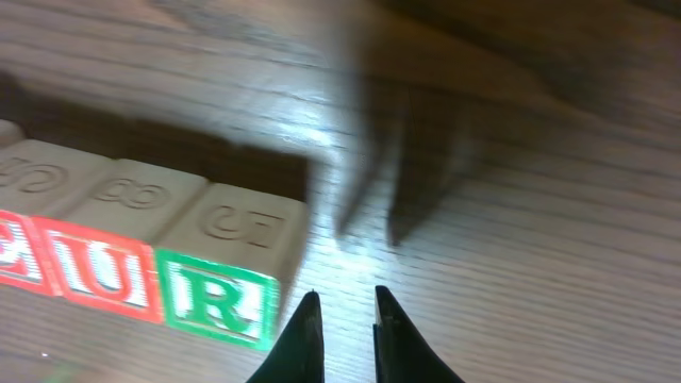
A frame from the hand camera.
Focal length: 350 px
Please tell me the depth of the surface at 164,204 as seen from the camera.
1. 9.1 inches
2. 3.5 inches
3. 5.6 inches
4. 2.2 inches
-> 2
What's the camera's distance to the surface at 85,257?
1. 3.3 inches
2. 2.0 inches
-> 1
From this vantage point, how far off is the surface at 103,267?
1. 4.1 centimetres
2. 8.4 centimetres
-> 2
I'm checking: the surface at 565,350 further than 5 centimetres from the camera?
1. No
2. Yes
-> 2
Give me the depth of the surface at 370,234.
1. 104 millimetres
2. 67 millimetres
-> 1
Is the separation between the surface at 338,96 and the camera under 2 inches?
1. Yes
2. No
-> 2
